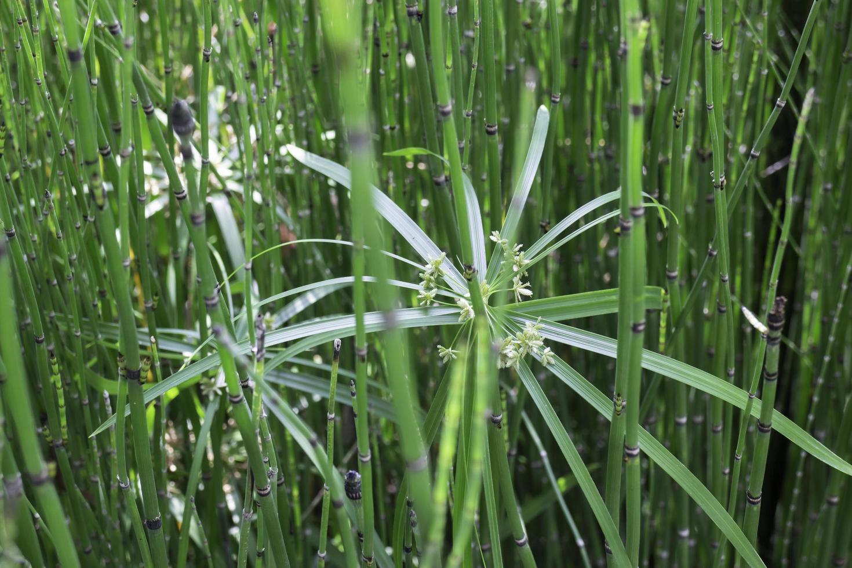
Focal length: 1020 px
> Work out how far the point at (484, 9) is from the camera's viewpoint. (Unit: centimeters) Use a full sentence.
Measured from the camera, the point at (484, 9) is 56.5 centimeters away.
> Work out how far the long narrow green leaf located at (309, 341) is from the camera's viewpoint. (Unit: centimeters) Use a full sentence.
Measured from the camera, the long narrow green leaf located at (309, 341) is 52.3 centimeters away.
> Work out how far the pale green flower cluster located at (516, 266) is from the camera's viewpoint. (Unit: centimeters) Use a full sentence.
Measured from the camera, the pale green flower cluster located at (516, 266) is 54.2 centimeters away.
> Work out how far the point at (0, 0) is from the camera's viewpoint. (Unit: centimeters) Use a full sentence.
Measured from the camera, the point at (0, 0) is 70.4 centimeters away.
